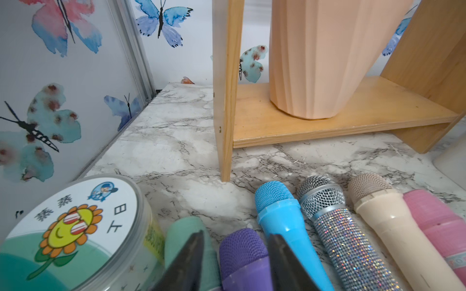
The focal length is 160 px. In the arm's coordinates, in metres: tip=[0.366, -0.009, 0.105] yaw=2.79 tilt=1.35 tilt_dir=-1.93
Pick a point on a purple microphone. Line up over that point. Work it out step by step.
Purple microphone: at (245, 264)
Spot straight below the gripper: (234, 271)
Offset right in the image ~ 0.008 m
Offset up in the image ~ 0.004 m
Image right, in the arm's axes = (cos(yaw), sin(yaw)) = (cos(2.79), sin(2.79)) = (-0.939, 0.344)
Image up, in the arm's axes = (-sin(yaw), cos(yaw)) = (-0.344, -0.939)
Move = offset right * image right + offset up * image up = 0.008 * (-0.939, 0.344) + 0.004 * (-0.344, -0.939) = (-0.009, -0.001) m
Target = tip + move = (0.366, -0.009) + (-0.009, -0.001) = (0.357, -0.010) m
Length of the move = sqrt((-0.009)**2 + (-0.001)**2) = 0.009 m
Lined up to begin with (within 0.02 m)? 0.009 < 0.02, so yes
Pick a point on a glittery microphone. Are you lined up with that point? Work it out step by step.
Glittery microphone: at (363, 272)
Spot straight below the gripper: (234, 271)
Offset right in the image ~ 0.111 m
Offset up in the image ~ 0.002 m
Image right, in the arm's axes = (cos(yaw), sin(yaw)) = (cos(2.79), sin(2.79)) = (-0.939, 0.344)
Image up, in the arm's axes = (-sin(yaw), cos(yaw)) = (-0.344, -0.939)
Move = offset right * image right + offset up * image up = 0.111 * (-0.939, 0.344) + 0.002 * (-0.344, -0.939) = (-0.105, 0.036) m
Target = tip + move = (0.366, -0.009) + (-0.105, 0.036) = (0.261, 0.027) m
Length of the move = sqrt((-0.105)**2 + 0.036**2) = 0.111 m
Lined up (within 0.02 m)? 0.111 >= 0.02, so no
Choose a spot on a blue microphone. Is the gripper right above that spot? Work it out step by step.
Blue microphone: at (280, 219)
Spot straight below the gripper: (234, 271)
Offset right in the image ~ 0.046 m
Offset up in the image ~ 0.043 m
Image right, in the arm's axes = (cos(yaw), sin(yaw)) = (cos(2.79), sin(2.79)) = (-0.939, 0.344)
Image up, in the arm's axes = (-sin(yaw), cos(yaw)) = (-0.344, -0.939)
Move = offset right * image right + offset up * image up = 0.046 * (-0.939, 0.344) + 0.043 * (-0.344, -0.939) = (-0.058, -0.025) m
Target = tip + move = (0.366, -0.009) + (-0.058, -0.025) = (0.308, -0.034) m
Length of the move = sqrt((-0.058)**2 + (-0.025)**2) = 0.063 m
Lined up (within 0.02 m)? 0.063 >= 0.02, so no
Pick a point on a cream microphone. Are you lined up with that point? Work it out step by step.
Cream microphone: at (382, 208)
Spot straight below the gripper: (234, 271)
Offset right in the image ~ 0.160 m
Offset up in the image ~ 0.054 m
Image right, in the arm's axes = (cos(yaw), sin(yaw)) = (cos(2.79), sin(2.79)) = (-0.939, 0.344)
Image up, in the arm's axes = (-sin(yaw), cos(yaw)) = (-0.344, -0.939)
Move = offset right * image right + offset up * image up = 0.160 * (-0.939, 0.344) + 0.054 * (-0.344, -0.939) = (-0.169, 0.004) m
Target = tip + move = (0.366, -0.009) + (-0.169, 0.004) = (0.197, -0.005) m
Length of the move = sqrt((-0.169)**2 + 0.004**2) = 0.169 m
Lined up (within 0.02 m)? 0.169 >= 0.02, so no
